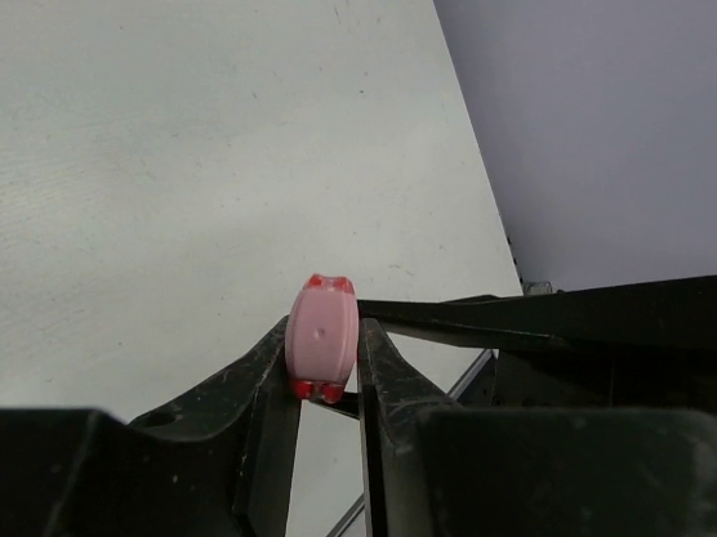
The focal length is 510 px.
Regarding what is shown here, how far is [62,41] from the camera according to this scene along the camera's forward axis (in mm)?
270

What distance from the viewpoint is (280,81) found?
388mm

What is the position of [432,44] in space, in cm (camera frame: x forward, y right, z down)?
(57.2, 8.3, -25.3)

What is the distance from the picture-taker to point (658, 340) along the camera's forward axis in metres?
0.131

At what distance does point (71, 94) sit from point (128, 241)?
8.5cm

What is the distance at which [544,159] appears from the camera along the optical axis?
63.9 centimetres

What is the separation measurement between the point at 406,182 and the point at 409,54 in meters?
0.144

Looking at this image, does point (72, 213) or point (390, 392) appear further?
point (72, 213)

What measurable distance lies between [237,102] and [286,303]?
147 millimetres

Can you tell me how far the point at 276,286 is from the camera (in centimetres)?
36.2

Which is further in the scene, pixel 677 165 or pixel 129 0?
pixel 677 165

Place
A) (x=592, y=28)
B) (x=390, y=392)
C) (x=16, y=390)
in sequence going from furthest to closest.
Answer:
(x=592, y=28)
(x=16, y=390)
(x=390, y=392)

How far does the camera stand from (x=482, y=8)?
609 mm

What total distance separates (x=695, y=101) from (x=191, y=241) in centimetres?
52.9

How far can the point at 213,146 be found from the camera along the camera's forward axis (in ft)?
1.101

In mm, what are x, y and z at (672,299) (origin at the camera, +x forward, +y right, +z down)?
(132, 81, 8)

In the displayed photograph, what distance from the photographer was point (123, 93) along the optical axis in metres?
0.293

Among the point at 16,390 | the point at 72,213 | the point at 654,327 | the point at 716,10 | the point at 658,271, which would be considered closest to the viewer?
the point at 654,327

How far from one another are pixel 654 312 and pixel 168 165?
273 millimetres

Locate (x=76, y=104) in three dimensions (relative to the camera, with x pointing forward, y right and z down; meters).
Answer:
(0.272, -0.154, -0.090)

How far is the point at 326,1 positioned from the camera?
0.442m

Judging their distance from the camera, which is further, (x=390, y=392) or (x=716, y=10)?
(x=716, y=10)

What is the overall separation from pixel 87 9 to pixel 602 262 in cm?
61.1
